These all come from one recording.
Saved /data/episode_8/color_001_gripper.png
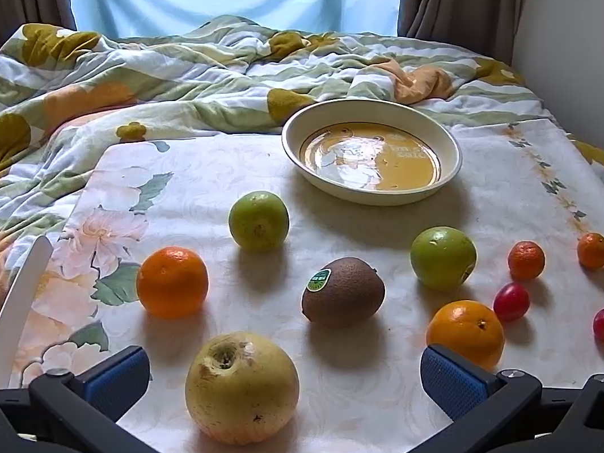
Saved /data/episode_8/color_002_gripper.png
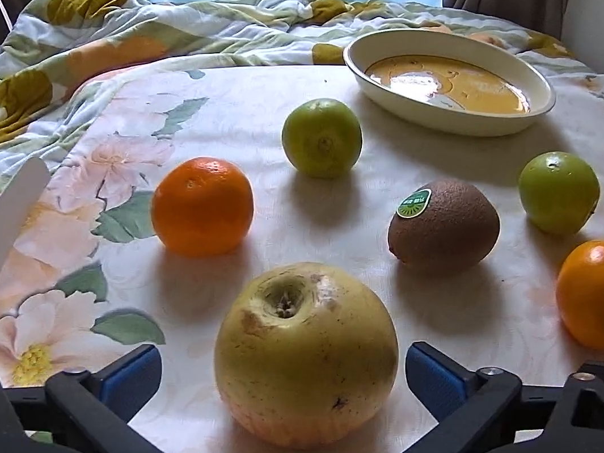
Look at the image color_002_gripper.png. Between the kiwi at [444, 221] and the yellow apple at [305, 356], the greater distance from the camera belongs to the kiwi.
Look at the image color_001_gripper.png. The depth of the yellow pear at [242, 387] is 8.8 inches.
